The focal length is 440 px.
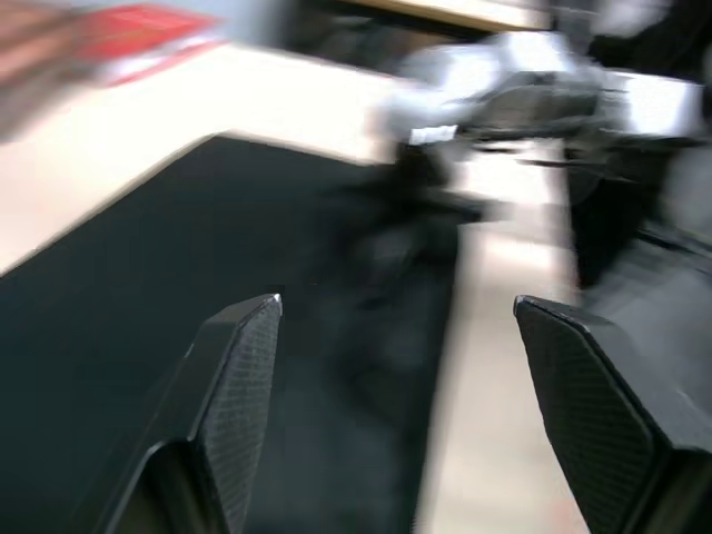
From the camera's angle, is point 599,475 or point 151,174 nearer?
point 599,475

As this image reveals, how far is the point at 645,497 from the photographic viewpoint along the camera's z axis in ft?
0.188

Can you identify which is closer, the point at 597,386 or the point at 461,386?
the point at 597,386

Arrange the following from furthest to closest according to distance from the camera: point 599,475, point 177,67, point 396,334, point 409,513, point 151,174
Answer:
point 177,67 → point 151,174 → point 396,334 → point 409,513 → point 599,475

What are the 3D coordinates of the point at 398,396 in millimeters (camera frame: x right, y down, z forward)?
(24, 75, 249)

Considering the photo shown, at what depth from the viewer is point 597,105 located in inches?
11.09

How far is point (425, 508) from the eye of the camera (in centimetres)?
20.3

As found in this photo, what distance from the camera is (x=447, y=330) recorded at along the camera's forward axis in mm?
287

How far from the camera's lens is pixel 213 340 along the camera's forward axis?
0.071 meters

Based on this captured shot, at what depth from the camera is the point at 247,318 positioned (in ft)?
0.255

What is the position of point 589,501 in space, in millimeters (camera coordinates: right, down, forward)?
(37, 38, 68)

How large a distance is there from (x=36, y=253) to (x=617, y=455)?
37.5 centimetres

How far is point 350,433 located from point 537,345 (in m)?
0.163

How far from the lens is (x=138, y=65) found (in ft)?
1.973

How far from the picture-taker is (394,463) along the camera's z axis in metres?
0.220

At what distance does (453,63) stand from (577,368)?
241 mm

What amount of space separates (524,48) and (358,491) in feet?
0.917

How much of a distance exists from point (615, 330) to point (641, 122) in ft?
0.907

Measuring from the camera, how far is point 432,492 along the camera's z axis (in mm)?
209

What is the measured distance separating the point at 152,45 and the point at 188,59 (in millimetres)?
61

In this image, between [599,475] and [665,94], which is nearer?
[599,475]

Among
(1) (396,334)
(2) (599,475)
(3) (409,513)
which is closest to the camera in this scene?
(2) (599,475)

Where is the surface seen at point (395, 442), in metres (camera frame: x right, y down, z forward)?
(0.021, 0.093, 0.228)
